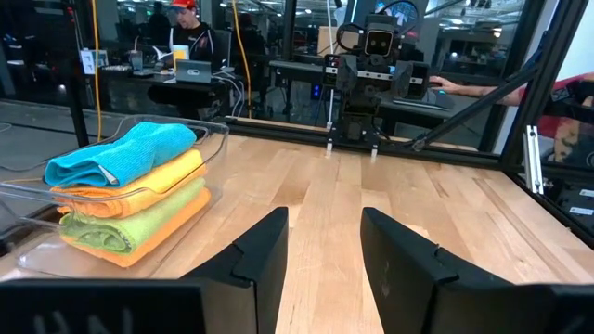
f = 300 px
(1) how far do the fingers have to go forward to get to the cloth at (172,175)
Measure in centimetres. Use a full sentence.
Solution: Along where the gripper points, the separation between its tips and the cloth at (172,175) is 23.5 cm.
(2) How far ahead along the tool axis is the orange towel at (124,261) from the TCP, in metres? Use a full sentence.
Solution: Along the gripper's pointing direction, the orange towel at (124,261) lies ahead of the fingertips by 0.160 m.
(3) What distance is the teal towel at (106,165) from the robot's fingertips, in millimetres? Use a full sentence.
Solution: The Euclidean distance from the gripper fingertips to the teal towel at (106,165) is 262 mm.
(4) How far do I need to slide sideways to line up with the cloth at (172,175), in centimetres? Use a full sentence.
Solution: To be in line with the cloth at (172,175), the fingertips should slide 16.2 cm to the left.
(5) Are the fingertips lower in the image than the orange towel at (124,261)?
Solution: No.
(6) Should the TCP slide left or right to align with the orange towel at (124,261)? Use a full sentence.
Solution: Relative to the gripper, the orange towel at (124,261) is on the left.
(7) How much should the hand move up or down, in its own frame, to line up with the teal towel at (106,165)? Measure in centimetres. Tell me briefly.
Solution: Move the gripper 3.7 cm down.
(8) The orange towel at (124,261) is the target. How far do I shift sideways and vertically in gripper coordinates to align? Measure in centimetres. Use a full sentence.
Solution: The gripper should go 19.1 cm to the left and 13.8 cm down.
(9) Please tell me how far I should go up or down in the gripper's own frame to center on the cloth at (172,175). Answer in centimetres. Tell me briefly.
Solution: Move the gripper 7.2 cm down.
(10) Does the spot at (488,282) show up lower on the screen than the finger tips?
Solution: Yes.
